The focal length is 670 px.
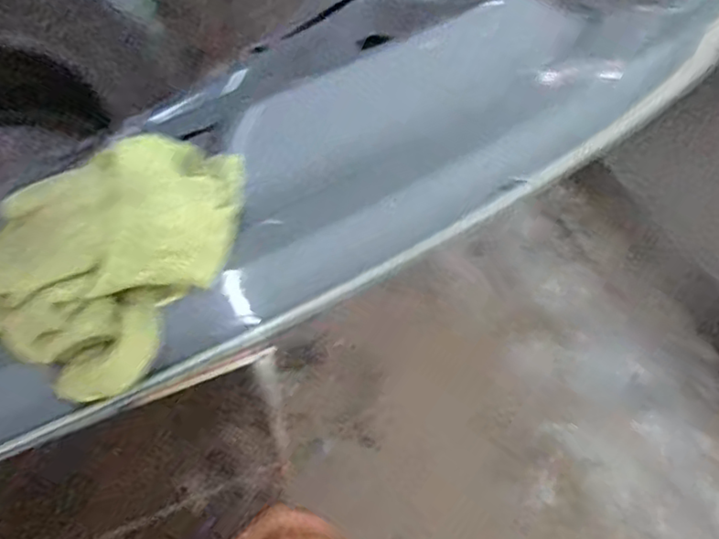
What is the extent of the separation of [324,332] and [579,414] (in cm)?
69.6

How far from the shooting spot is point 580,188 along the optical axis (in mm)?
1792

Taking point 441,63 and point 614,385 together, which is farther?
point 614,385

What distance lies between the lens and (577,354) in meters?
1.781

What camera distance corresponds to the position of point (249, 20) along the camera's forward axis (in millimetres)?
1215

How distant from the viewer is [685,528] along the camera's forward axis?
1511 mm

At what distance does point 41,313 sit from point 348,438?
1.412 metres

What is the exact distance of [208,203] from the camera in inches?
13.22

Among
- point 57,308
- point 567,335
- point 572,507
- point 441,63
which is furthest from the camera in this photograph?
point 567,335

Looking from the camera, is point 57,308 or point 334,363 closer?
point 57,308

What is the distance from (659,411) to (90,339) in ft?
5.301

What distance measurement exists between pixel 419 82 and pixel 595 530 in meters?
1.445

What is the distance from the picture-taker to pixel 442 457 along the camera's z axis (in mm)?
1631

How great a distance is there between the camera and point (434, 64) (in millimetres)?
415

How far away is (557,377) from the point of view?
178.7 centimetres

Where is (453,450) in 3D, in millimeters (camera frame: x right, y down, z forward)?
(230, 444, 1634)

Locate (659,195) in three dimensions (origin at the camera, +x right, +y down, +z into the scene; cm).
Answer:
(73.8, -18.3, 163.4)

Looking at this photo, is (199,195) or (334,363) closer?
(199,195)

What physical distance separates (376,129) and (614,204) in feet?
4.883

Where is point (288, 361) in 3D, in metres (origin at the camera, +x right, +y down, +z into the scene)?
(-0.175, 0.228, 1.659)

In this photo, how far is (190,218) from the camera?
32.1 centimetres

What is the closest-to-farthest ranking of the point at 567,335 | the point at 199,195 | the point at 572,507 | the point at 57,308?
the point at 57,308 → the point at 199,195 → the point at 572,507 → the point at 567,335

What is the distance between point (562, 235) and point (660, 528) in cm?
78.2
